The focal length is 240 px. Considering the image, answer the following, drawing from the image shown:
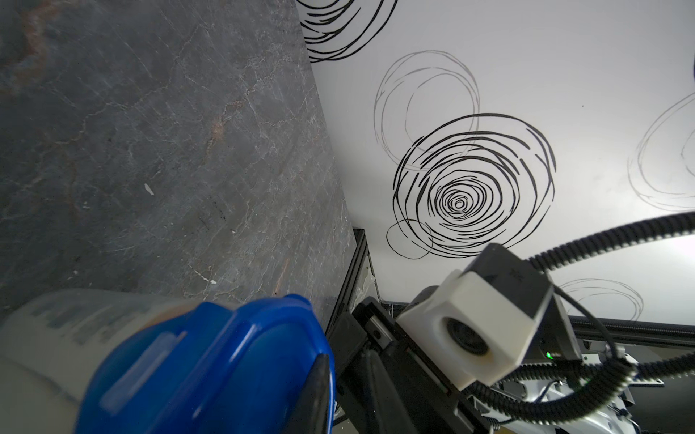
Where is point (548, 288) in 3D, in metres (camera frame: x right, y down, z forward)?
(0.085, 0.027, 0.101)

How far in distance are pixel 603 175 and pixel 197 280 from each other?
641mm

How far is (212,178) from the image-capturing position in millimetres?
226

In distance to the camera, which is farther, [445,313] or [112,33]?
[112,33]

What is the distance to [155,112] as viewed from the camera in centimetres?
18.2

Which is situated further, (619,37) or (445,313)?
(619,37)

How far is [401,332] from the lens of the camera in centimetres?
15.8

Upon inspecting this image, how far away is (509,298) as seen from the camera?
0.10 m

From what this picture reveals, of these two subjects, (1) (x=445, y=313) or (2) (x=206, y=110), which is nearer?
(1) (x=445, y=313)

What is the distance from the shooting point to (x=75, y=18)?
143 millimetres

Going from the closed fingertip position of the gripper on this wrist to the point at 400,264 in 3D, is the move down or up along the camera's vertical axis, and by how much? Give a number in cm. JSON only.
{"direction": "down", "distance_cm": 6.9}

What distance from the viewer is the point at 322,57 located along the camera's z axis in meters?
0.46

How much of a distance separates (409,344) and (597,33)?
1.609 ft

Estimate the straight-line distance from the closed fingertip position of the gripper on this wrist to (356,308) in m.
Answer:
0.07

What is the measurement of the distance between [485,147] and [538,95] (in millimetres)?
102

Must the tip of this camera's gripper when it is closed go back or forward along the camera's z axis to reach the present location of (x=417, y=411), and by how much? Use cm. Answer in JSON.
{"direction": "forward", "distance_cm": 4.0}

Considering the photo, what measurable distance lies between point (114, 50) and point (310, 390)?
22.6 centimetres

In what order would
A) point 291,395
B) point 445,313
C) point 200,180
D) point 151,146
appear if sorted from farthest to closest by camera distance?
point 200,180
point 151,146
point 445,313
point 291,395

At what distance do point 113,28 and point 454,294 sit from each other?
254 millimetres

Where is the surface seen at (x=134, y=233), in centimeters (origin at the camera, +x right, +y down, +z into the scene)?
(-14.5, 0.9, 16.6)

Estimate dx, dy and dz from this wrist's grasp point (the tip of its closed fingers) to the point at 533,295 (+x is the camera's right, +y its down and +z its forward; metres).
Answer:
(0.076, -0.022, 0.002)

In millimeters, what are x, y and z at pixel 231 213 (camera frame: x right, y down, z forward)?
(-115, -6, 244)

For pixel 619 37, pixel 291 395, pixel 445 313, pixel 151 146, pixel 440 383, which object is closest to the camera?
pixel 291 395

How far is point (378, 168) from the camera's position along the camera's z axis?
21.20 inches

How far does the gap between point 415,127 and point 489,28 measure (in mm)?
170

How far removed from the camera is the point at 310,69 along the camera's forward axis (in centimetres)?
41.1

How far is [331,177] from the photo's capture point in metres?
0.47
